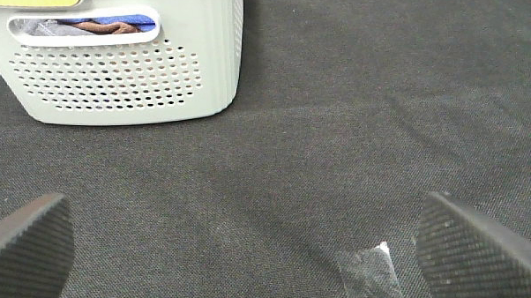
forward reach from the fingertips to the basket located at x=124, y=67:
28 cm
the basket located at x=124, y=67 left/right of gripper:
Left
